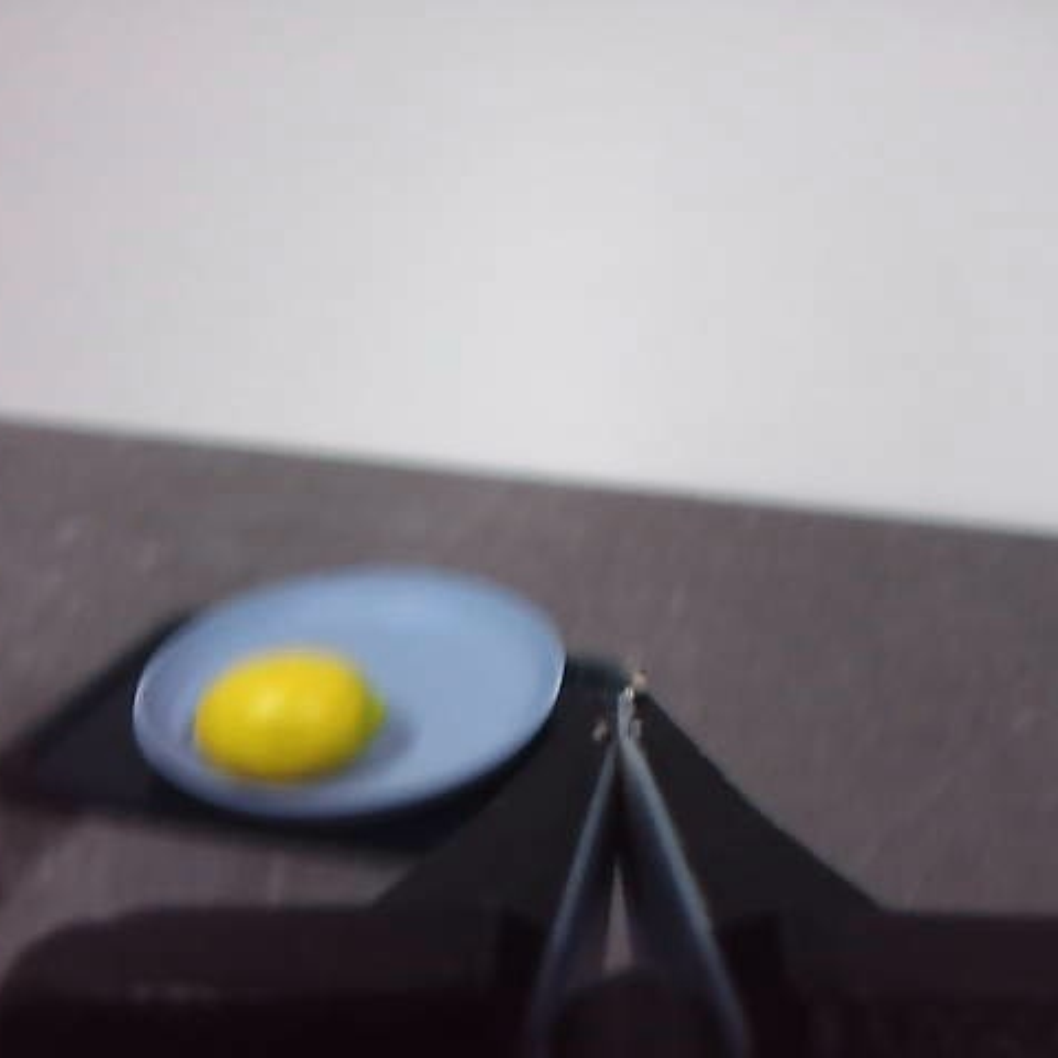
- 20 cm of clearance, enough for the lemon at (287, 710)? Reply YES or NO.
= YES
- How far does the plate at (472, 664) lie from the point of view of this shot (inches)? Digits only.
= 20.8
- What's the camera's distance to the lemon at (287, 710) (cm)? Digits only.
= 41.6
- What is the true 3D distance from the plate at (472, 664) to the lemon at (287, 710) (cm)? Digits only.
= 12.7
